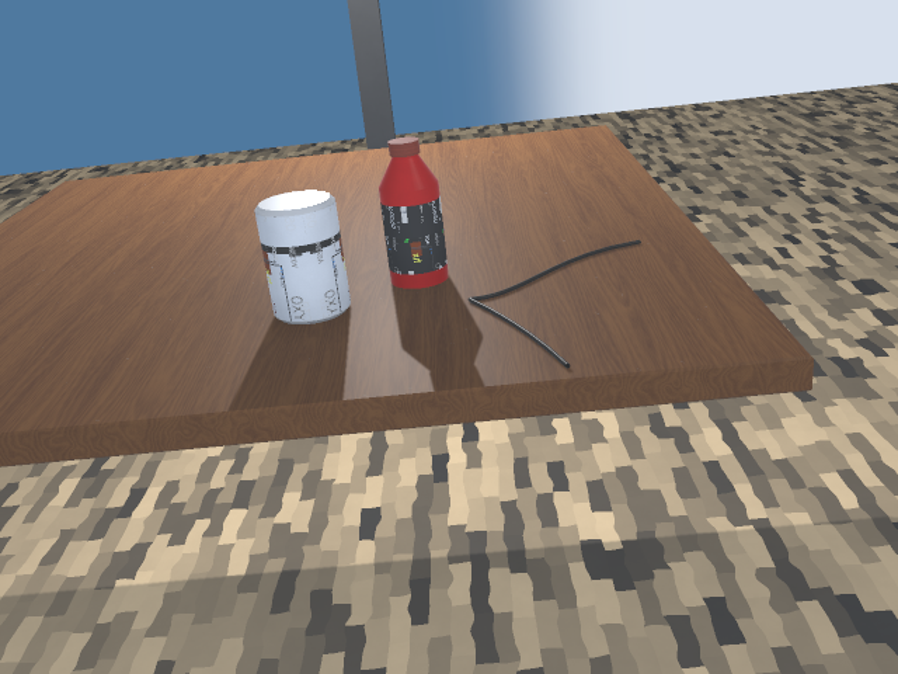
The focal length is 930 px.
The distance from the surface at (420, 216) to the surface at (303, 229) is 12.5 cm.
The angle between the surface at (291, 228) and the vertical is 0 degrees.
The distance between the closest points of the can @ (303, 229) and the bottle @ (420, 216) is 5.4 cm.
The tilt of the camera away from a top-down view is 67 degrees.
